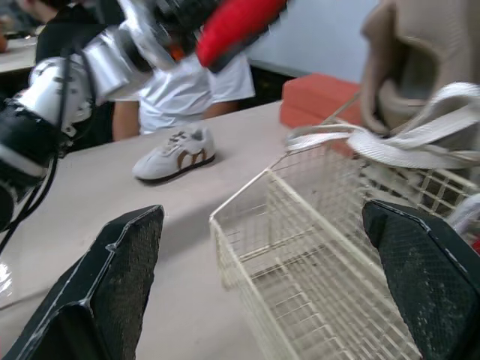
(1) width of the white brown-laced sneaker?
A. 6 centimeters
B. 3 centimeters
C. 2 centimeters
Solution: A. 6 centimeters
(2) The white brown-laced sneaker length?
A. 63 centimeters
B. 15 centimeters
C. 31 centimeters
D. 128 centimeters
Solution: B. 15 centimeters
(3) Which would the camera see as farther away: the white brown-laced sneaker or the white shirt?
A. the white shirt
B. the white brown-laced sneaker
Solution: A. the white shirt
